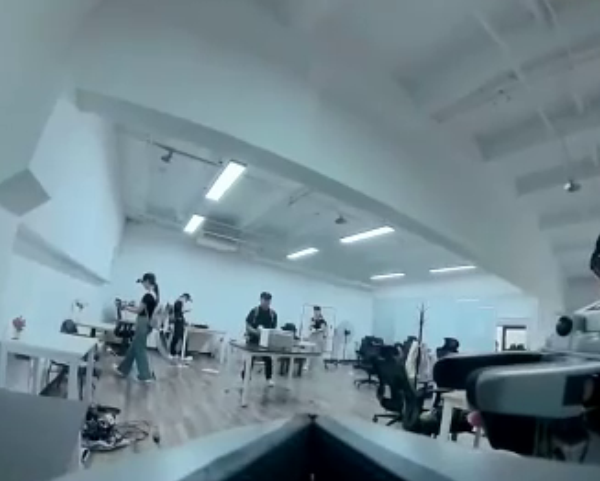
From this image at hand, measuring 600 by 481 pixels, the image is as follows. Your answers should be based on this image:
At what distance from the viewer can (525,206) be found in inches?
155.86

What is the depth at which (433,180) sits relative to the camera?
250.7cm

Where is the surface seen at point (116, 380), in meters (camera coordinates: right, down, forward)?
(-2.447, 1.786, 2.984)

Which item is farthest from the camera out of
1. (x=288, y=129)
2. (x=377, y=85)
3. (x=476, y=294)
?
(x=476, y=294)

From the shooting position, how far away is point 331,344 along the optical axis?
468.6cm

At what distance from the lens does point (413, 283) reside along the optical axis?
482.0 cm

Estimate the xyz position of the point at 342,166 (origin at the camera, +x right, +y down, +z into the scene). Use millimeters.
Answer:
(288, -517, 1898)

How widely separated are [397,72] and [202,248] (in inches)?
167.69

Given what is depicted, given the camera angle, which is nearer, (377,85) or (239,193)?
(377,85)

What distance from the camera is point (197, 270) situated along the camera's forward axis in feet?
16.388

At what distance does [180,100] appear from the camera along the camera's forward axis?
54.19 inches

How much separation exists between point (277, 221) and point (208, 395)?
10.263ft

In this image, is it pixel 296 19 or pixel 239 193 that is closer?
pixel 296 19

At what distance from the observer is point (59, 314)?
2.450 meters

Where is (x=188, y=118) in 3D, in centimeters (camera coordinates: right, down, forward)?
(-58.8, -65.7, 138.7)

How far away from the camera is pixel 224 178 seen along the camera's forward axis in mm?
3311

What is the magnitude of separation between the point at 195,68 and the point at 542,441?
1.895m

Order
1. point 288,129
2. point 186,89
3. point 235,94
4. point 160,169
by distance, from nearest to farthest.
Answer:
point 186,89
point 235,94
point 288,129
point 160,169

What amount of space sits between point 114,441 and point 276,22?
132.26 inches

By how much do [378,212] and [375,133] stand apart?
637 millimetres

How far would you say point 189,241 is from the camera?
197.58 inches

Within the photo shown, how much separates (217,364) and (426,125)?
4884 millimetres

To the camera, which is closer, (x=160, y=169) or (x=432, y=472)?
(x=432, y=472)
